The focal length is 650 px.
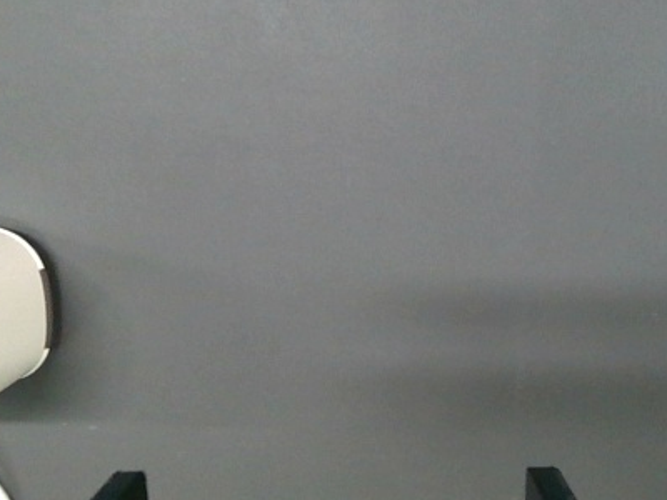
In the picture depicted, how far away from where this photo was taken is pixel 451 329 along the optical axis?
1.789ft

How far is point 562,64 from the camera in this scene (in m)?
0.494

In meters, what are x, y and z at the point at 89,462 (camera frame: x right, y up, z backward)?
(-0.224, -0.196, -0.606)

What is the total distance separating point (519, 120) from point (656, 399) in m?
0.270

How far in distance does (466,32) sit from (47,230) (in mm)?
382

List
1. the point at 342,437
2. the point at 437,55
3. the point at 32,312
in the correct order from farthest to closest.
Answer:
the point at 342,437 → the point at 32,312 → the point at 437,55

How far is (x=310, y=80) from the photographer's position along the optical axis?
51.6 centimetres

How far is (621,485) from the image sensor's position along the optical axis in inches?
22.00

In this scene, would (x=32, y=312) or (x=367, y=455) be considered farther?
(x=367, y=455)

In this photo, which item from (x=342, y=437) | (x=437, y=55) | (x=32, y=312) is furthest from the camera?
(x=342, y=437)

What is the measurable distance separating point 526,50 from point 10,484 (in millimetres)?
599

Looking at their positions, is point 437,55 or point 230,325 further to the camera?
point 230,325

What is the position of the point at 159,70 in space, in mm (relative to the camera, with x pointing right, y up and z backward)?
(-138, 142, -527)

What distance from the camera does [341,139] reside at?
523 mm

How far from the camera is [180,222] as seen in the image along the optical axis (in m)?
0.551

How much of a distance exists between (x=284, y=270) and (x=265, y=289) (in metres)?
0.023

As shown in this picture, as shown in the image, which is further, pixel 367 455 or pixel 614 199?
pixel 367 455

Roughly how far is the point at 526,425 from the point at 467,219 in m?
0.193

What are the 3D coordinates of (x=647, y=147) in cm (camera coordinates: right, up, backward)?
(25.1, 8.2, -49.9)

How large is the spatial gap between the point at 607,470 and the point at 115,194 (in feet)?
1.612

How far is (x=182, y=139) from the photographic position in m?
0.536

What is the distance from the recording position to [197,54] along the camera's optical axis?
0.522 m

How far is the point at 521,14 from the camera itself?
0.490 m
